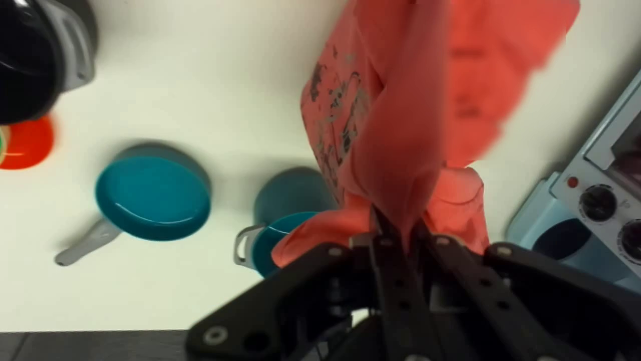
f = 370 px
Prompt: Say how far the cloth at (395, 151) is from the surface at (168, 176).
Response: 311 millimetres

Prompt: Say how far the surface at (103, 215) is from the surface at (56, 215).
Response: 48 millimetres

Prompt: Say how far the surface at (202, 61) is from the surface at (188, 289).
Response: 324 millimetres

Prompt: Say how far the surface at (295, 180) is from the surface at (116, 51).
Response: 203 millimetres

